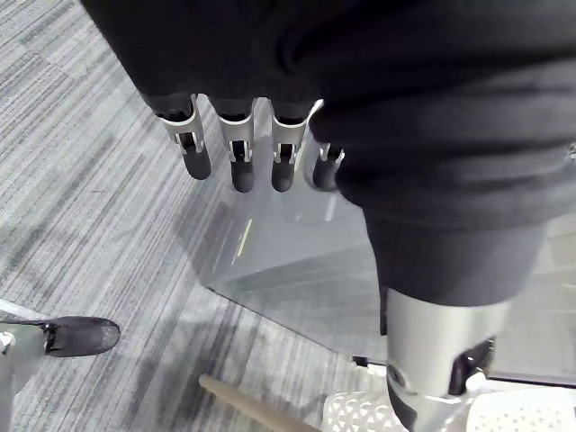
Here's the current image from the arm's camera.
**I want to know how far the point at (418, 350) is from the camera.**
About 8.6 centimeters

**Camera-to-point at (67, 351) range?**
About 44.4 centimeters

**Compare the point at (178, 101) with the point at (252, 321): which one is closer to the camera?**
The point at (178, 101)

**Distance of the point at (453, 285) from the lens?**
About 7.0 centimeters

